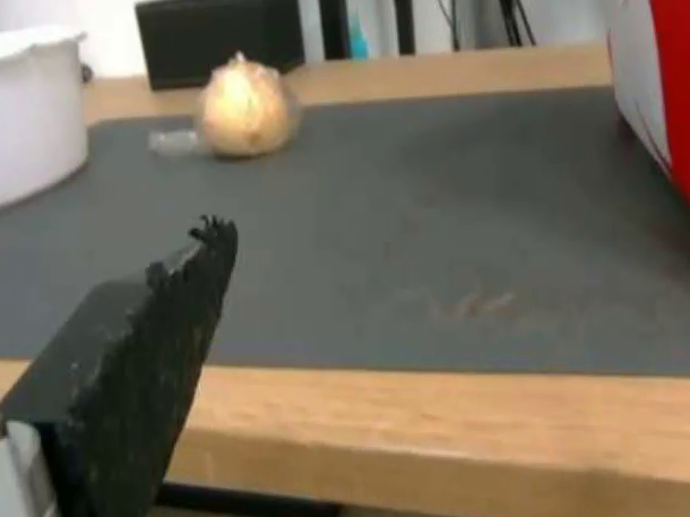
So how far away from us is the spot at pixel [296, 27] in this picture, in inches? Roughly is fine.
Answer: 34 inches
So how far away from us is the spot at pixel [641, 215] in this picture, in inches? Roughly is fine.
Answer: 12 inches
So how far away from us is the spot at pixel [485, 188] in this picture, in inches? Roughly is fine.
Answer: 15 inches
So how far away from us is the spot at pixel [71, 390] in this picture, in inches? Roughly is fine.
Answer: 3 inches
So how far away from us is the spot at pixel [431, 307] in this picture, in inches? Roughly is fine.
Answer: 11 inches
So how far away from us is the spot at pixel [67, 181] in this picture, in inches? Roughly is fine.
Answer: 21 inches
